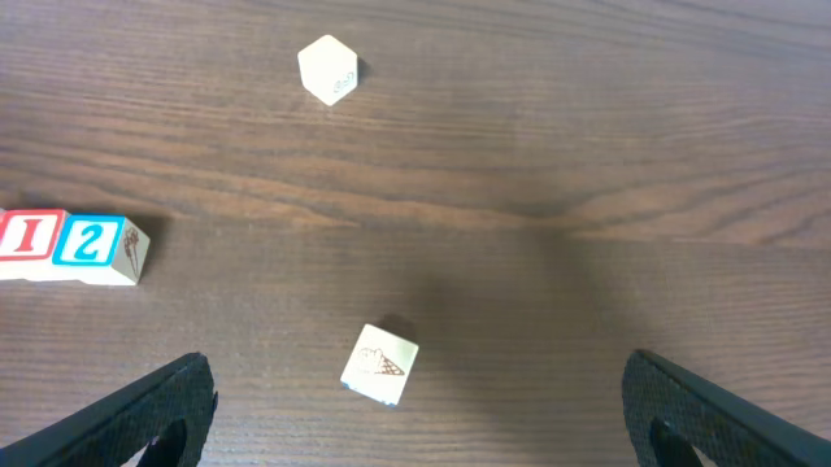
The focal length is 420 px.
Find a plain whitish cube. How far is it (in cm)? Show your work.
Pixel: (327, 59)
Endpoints: (311, 45), (347, 93)
Apparent size = √((347 − 311)² + (93 − 45)²) = 60 px
True size ≈ 4.1 cm
Depth = focal length × true size / apparent size = 420 × 4.1 / 60 = 28.7 cm
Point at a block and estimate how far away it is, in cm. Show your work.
Pixel: (382, 358)
Endpoints: (366, 396), (392, 335)
Apparent size = √((392 − 366)² + (396 − 335)²) = 66 px
True size ≈ 3.2 cm
Depth = focal length × true size / apparent size = 420 × 3.2 / 66 = 20.4 cm
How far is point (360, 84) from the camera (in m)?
0.322
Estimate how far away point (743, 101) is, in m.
0.358
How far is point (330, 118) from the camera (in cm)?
30.6
